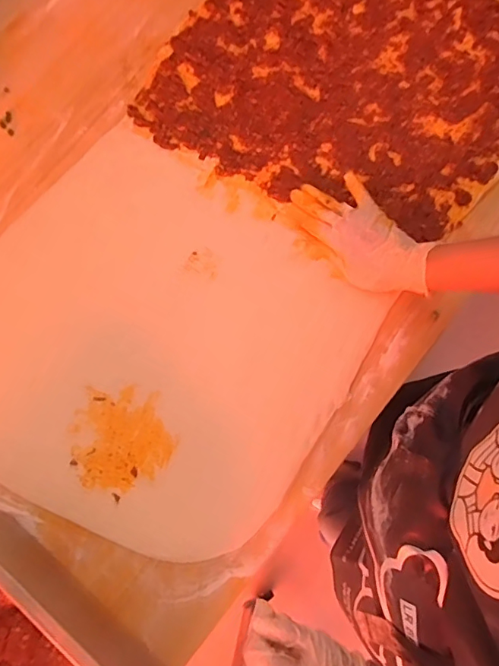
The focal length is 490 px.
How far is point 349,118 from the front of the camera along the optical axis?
69.3cm

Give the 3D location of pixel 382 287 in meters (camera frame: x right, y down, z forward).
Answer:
(0.163, -0.052, 0.590)

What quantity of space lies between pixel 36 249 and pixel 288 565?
1.07 metres

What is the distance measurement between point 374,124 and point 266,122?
149 mm

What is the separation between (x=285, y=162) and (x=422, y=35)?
29.4cm

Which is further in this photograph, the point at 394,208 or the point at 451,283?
the point at 394,208

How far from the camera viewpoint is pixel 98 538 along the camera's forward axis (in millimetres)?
566

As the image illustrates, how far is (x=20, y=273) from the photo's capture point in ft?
2.21

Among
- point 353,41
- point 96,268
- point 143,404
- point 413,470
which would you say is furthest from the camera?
point 353,41

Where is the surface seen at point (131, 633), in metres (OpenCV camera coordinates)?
(-0.130, 0.339, 0.528)

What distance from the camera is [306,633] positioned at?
0.40 meters

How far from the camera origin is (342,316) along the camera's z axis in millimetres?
615

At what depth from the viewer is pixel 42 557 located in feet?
1.79

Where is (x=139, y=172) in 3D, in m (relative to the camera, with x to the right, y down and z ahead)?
(-0.143, -0.209, 0.683)

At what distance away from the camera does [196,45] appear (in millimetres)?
745

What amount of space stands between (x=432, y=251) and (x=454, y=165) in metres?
0.19

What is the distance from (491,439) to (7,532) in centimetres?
51.6

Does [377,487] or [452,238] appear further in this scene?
[452,238]

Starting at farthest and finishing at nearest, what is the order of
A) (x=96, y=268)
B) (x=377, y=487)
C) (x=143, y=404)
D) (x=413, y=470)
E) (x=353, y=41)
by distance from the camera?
1. (x=353, y=41)
2. (x=96, y=268)
3. (x=143, y=404)
4. (x=377, y=487)
5. (x=413, y=470)

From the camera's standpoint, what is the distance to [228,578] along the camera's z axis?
1.762 feet

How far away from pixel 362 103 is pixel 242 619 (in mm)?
1192

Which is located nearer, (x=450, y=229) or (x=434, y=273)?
(x=434, y=273)

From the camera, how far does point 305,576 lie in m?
1.31
